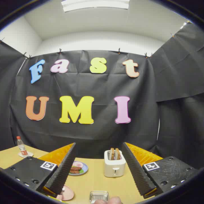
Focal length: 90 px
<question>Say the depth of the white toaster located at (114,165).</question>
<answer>around 0.362 m</answer>
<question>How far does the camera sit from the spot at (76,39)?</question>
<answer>around 1.175 m</answer>
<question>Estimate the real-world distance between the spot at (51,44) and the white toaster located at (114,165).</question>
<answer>around 2.091 m</answer>
